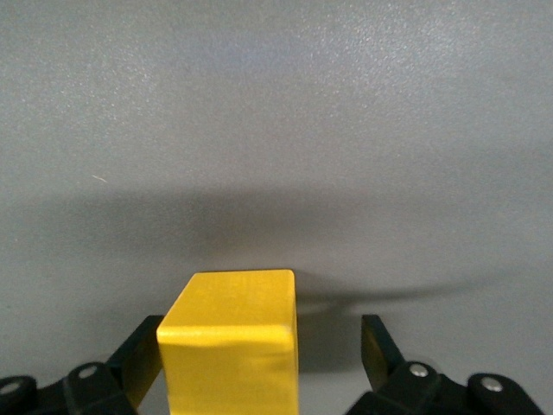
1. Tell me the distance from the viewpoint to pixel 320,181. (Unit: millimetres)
152 millimetres.
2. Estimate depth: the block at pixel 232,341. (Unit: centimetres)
10.8 centimetres.
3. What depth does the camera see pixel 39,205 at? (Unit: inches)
6.2 inches.
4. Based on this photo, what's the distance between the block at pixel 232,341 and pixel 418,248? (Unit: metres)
0.098 metres.
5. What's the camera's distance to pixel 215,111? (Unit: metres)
0.146 metres.
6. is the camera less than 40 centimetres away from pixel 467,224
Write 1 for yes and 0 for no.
1
